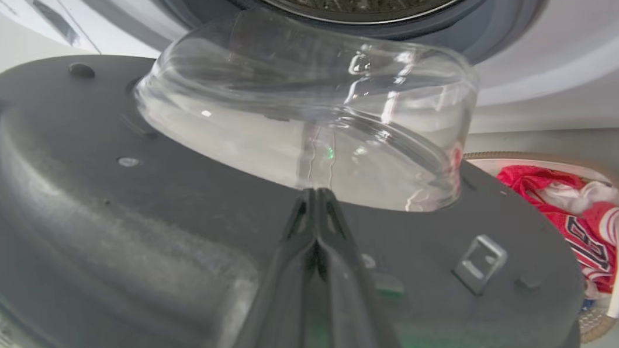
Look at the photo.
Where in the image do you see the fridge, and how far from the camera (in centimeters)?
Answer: Not in this picture.
Say how much deeper point (x=533, y=77) sits than the grey gasket at (x=497, y=27). (Unit: centimeters) Digits only.
Answer: 6.1
What is the true 3D distance from point (x=99, y=2) to point (x=149, y=6) (centimeters)? Digits only.
Answer: 4.5
